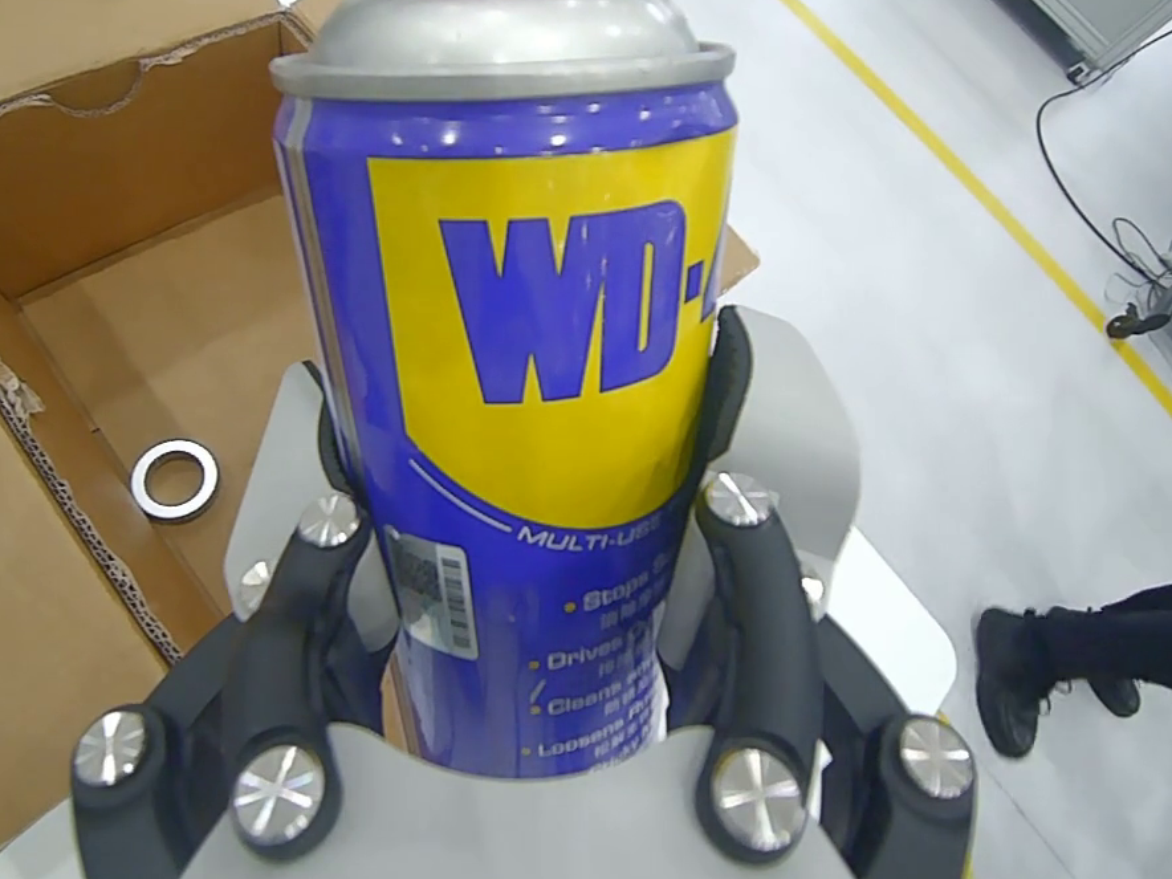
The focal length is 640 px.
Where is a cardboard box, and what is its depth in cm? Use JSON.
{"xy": [45, 271], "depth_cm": 41.5}
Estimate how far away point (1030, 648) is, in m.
1.156
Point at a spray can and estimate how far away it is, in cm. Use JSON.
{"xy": [505, 135], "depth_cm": 6.7}
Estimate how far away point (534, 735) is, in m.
0.110
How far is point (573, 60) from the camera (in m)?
0.068
